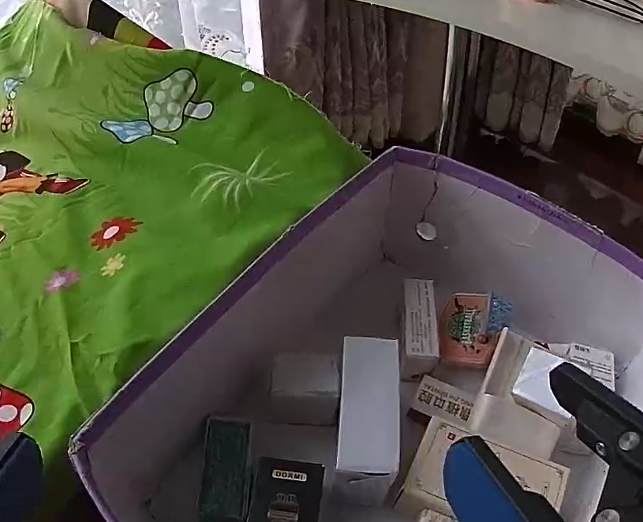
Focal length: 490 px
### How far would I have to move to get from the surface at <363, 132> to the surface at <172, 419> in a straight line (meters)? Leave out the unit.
1.088

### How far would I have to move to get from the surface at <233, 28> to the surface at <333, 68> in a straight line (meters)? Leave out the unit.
0.243

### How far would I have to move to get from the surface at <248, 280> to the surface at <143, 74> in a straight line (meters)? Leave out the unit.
0.233

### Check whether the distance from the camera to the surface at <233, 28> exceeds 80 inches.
No

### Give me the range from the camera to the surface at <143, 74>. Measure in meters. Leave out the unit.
0.379

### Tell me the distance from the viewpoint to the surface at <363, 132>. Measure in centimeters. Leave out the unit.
123.5

